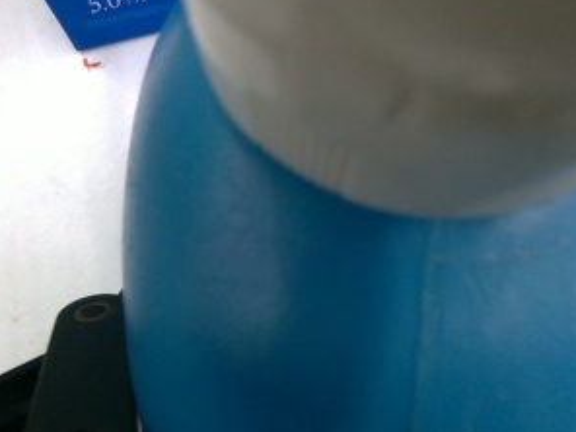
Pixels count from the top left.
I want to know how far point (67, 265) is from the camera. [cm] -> 20.1
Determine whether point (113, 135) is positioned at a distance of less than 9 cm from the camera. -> No
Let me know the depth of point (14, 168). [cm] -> 22.0
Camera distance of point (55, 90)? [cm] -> 23.7
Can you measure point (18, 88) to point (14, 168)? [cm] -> 5.2
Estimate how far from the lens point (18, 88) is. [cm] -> 23.7
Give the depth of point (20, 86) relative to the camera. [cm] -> 23.8
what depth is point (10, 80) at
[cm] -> 23.9
